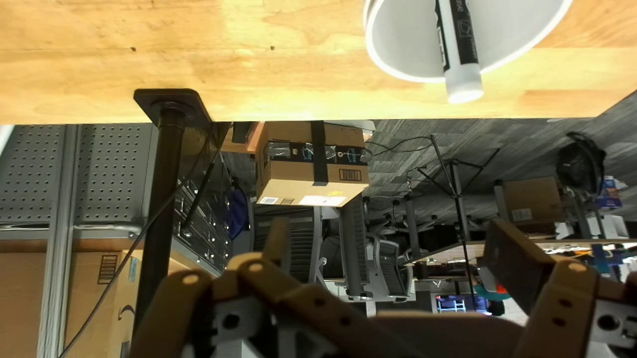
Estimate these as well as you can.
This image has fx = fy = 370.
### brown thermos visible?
No.

